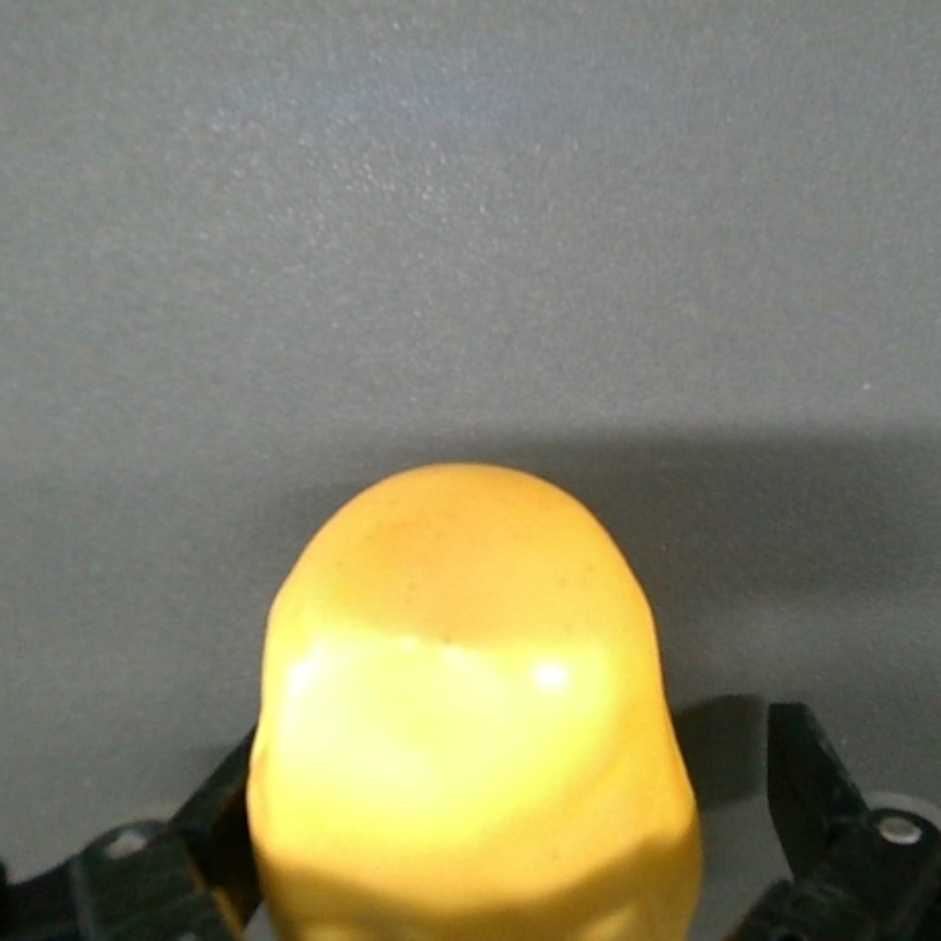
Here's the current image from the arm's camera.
I want to know how far the potato at (x=468, y=715) is from the camera. Use metres. 0.102 m
Up or down, going by the wrist camera, to point the end effector at the potato at (x=468, y=715)? up
